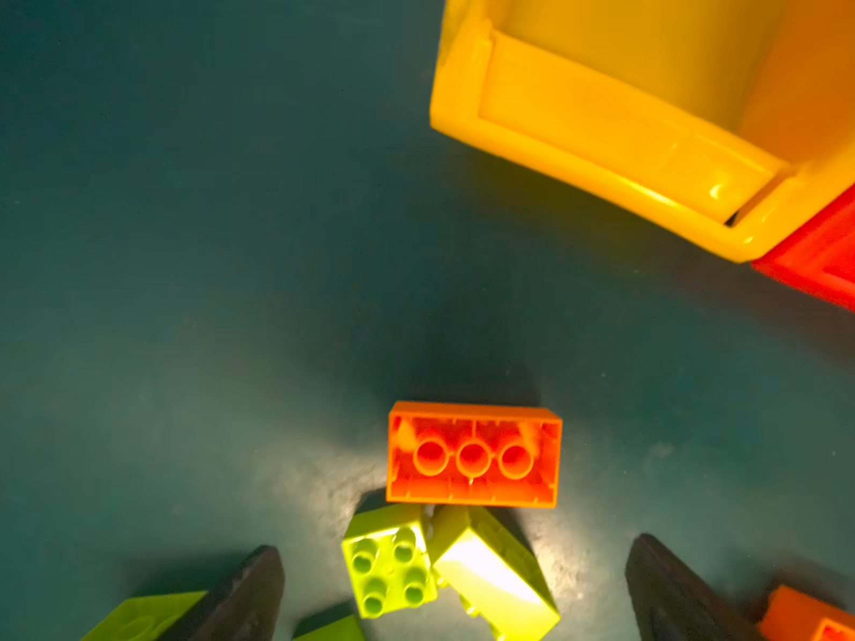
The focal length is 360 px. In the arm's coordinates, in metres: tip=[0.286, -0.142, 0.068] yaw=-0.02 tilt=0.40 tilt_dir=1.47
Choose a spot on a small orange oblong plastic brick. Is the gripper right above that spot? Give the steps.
Small orange oblong plastic brick: pixel (470, 455)
Going straight down, the gripper lands at: (440, 486)
Error right in the picture ≈ 0.012 m
Error up in the picture ≈ 0.009 m
Picture right, in the arm's axes = (cos(yaw), sin(yaw)) = (cos(-0.02), sin(-0.02)) = (1.000, -0.020)
Picture up, in the arm's axes = (-sin(yaw), cos(yaw)) = (0.020, 1.000)
Move = error right × picture right + error up × picture up = 0.012 × (1.000, -0.020) + 0.009 × (0.020, 1.000) = (0.012, 0.009) m
New position = tip + move = (0.286, -0.142) + (0.012, 0.009) = (0.298, -0.133) m
Distance to move = √(0.012² + 0.009²) = 0.015 m
Lined up (within 0.02 m)? 0.015 < 0.02, so yes
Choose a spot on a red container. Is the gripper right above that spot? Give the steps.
Red container: pixel (847, 248)
Going straight down, the gripper lands at: (440, 486)
Error right in the picture ≈ 0.121 m
Error up in the picture ≈ 0.077 m
Picture right, in the arm's axes = (cos(yaw), sin(yaw)) = (cos(-0.02), sin(-0.02)) = (1.000, -0.020)
Picture up, in the arm's axes = (-sin(yaw), cos(yaw)) = (0.020, 1.000)
Move = error right × picture right + error up × picture up = 0.121 × (1.000, -0.020) + 0.077 × (0.020, 1.000) = (0.123, 0.075) m
New position = tip + move = (0.286, -0.142) + (0.123, 0.075) = (0.409, -0.067) m
Distance to move = √(0.123² + 0.075²) = 0.144 m
Lined up (within 0.02 m)? 0.144 ≥ 0.02, so no
